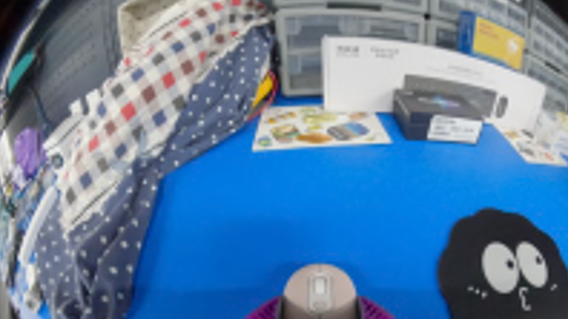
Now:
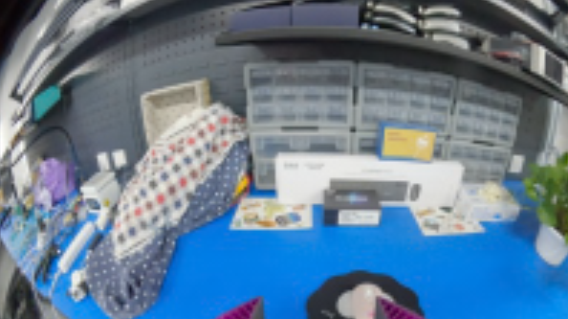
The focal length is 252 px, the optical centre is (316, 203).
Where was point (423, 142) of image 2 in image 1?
[513, 45]
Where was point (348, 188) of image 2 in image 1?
[428, 90]
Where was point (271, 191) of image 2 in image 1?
[308, 97]
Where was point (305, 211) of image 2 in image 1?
[370, 121]
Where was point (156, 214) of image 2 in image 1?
[122, 140]
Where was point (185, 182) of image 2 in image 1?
[172, 80]
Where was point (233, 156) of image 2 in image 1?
[251, 44]
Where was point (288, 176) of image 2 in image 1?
[342, 67]
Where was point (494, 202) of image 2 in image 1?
out of view
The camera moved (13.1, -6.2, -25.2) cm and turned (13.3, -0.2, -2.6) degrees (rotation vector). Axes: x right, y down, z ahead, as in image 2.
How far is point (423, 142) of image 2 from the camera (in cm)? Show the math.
Match in image 1: (513, 45)
Lens distortion: too large to triangulate
Depth by eye ≈ 60.9 cm
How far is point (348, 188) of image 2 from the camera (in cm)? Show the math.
Match in image 1: (428, 90)
Lens distortion: too large to triangulate
Depth by eye ≈ 68.7 cm
